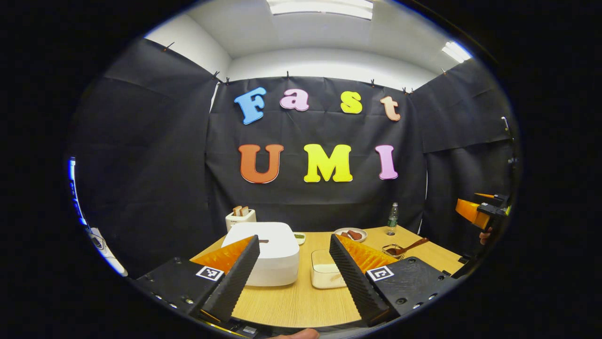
Seen from the camera, the point at 311,142 lies at a depth of one hundred seven centimetres.
The camera is separated from the point at 381,202 by one hundred three centimetres.
Along the camera's viewing axis, the point at 418,121 is one hundred two centimetres out.
The camera is separated from the point at 238,164 by one hundred one centimetres.
The point at 426,144 is at a depth of ninety-seven centimetres.
distance from the point at 237,200 to the point at 382,72 is roughly two hundred three centimetres
